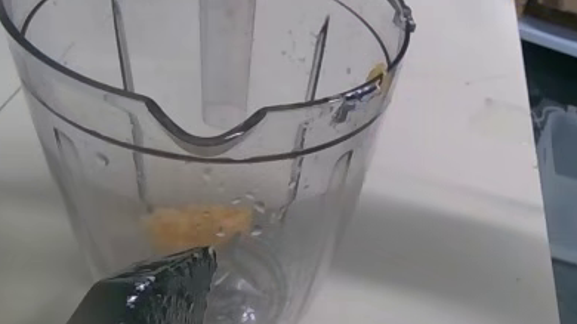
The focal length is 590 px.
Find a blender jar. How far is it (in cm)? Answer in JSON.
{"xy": [206, 59], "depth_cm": 25.7}
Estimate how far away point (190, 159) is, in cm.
14.9
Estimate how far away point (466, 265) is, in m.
0.364
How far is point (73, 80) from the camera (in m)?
0.141
